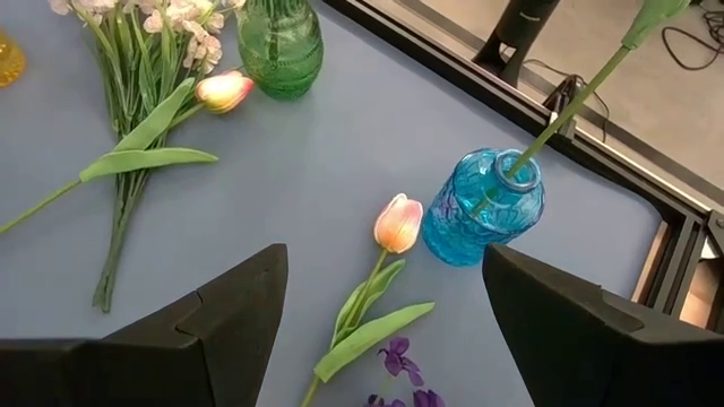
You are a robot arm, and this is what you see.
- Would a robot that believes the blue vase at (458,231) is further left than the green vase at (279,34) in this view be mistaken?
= yes
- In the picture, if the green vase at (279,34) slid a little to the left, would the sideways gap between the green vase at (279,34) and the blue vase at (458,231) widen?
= yes
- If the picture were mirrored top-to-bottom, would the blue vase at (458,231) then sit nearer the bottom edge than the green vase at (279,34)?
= no
